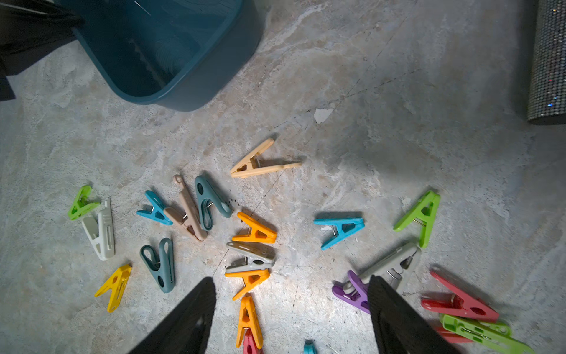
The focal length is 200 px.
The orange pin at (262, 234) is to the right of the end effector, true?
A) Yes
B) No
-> B)
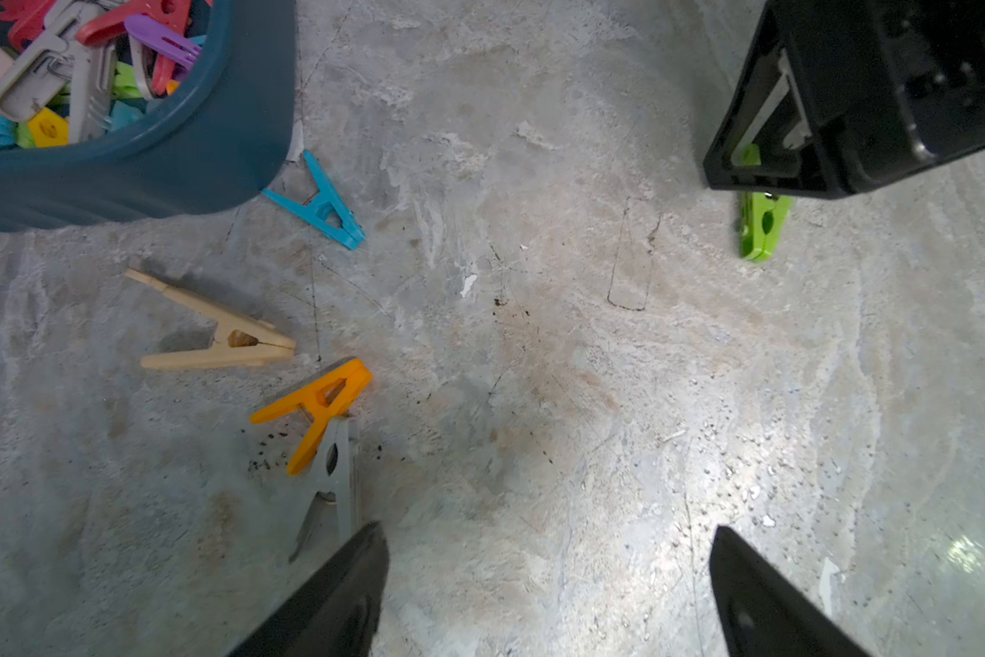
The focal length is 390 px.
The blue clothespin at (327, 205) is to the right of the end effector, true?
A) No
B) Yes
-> A)
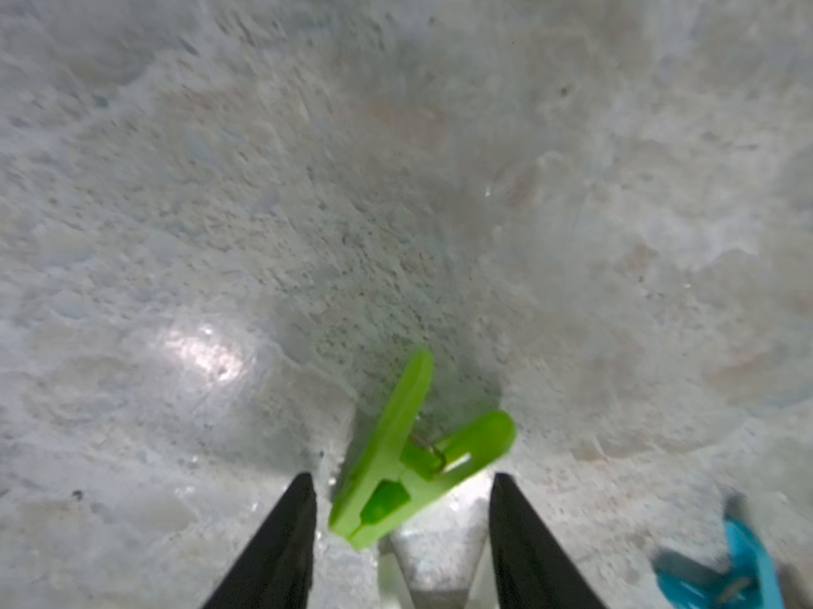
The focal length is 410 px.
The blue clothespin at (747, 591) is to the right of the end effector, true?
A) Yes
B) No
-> A)
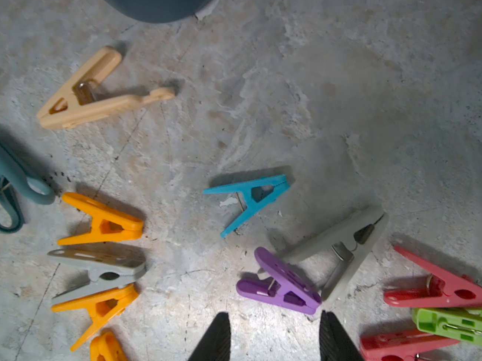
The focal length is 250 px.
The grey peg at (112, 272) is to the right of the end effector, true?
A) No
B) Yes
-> A)
